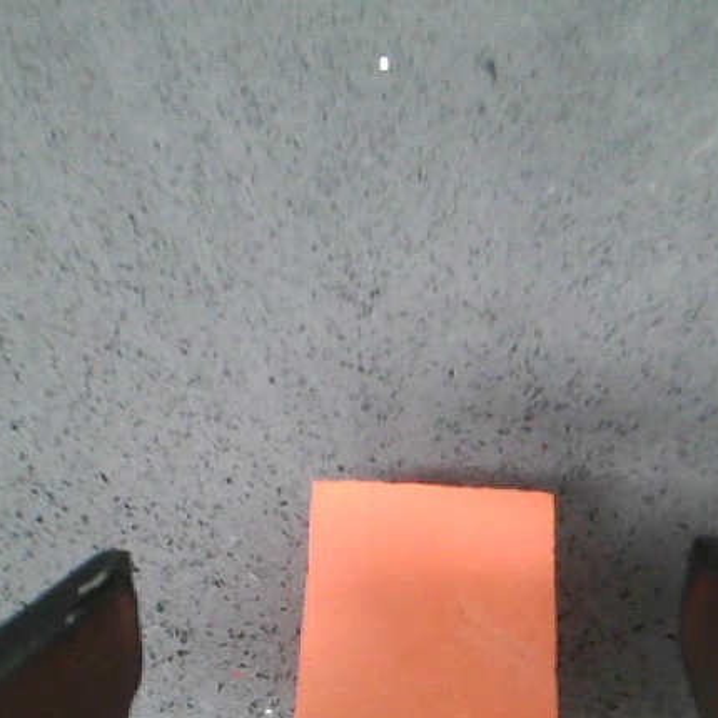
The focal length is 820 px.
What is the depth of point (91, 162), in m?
0.30
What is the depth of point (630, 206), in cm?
30.5
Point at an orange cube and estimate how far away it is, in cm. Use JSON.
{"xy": [426, 660], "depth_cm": 18.6}
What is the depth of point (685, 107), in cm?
32.3
